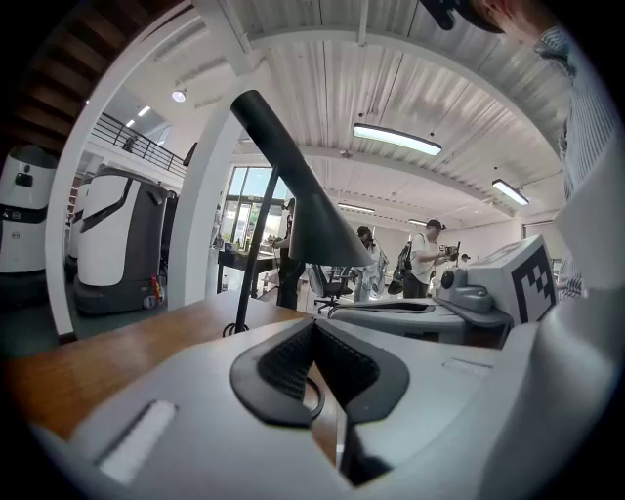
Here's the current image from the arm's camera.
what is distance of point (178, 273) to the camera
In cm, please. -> approx. 84.3 cm
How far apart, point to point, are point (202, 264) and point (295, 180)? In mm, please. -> approx. 1160 mm
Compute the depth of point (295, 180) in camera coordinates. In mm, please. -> approx. 187 mm
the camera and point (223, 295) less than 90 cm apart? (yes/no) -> yes
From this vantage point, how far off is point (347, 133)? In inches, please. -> approx. 76.2 in
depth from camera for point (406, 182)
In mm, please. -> approx. 2796 mm
